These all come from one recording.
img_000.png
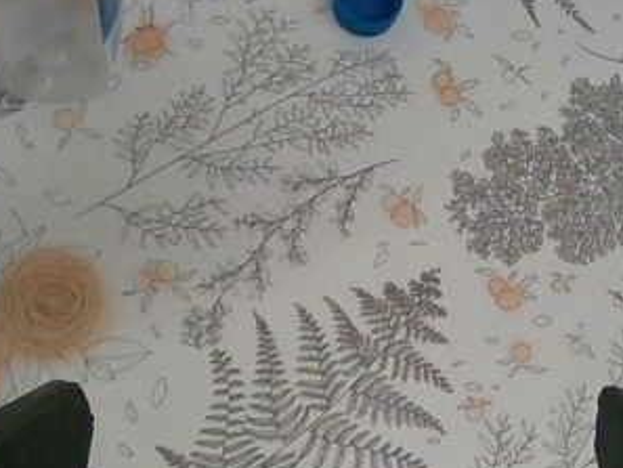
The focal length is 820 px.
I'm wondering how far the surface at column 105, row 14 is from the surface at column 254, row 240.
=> 10.9 cm
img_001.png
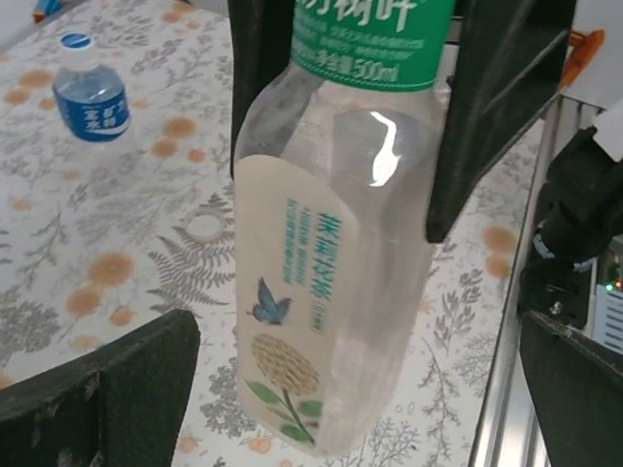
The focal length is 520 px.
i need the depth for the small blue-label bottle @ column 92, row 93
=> 49.6 cm
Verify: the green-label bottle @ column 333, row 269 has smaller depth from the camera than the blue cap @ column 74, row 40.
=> yes
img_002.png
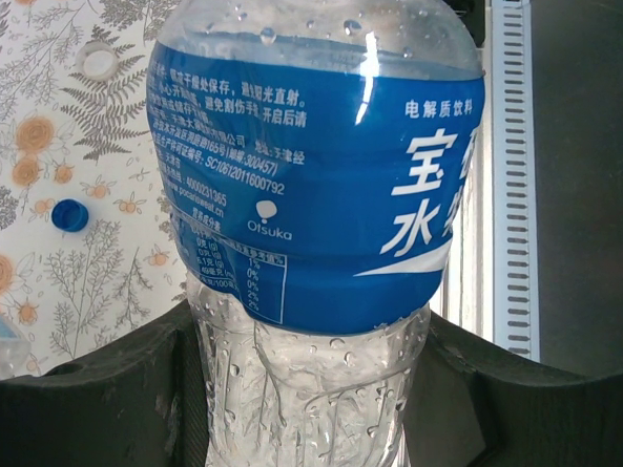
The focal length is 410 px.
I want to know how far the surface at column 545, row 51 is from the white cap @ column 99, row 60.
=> 47.0 cm
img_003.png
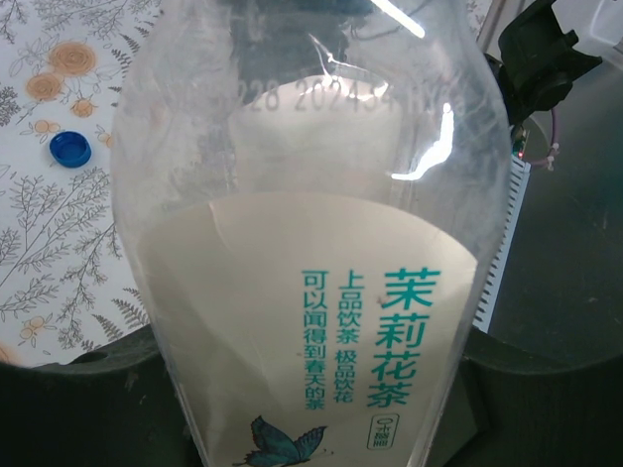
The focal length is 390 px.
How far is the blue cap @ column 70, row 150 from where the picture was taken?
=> 34.4 cm
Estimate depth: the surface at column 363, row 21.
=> 5.6 cm
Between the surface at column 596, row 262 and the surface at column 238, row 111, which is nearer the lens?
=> the surface at column 238, row 111
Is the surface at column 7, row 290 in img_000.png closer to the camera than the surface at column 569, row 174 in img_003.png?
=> yes
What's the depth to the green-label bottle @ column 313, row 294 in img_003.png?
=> 5.7 cm
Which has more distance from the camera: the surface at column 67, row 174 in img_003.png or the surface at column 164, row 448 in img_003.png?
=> the surface at column 67, row 174 in img_003.png
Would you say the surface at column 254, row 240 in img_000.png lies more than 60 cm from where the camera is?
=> no
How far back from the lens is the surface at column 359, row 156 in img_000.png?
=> 36.8 cm
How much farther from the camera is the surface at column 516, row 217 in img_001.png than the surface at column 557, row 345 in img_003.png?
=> 16.6 cm
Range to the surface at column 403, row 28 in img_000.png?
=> 38.5 cm
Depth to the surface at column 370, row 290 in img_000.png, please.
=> 35.5 cm
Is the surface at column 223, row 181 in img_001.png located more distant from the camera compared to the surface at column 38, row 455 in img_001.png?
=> yes
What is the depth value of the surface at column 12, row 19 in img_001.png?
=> 77.6 cm
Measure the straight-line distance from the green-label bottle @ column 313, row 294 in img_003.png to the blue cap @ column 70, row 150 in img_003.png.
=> 36.9 cm
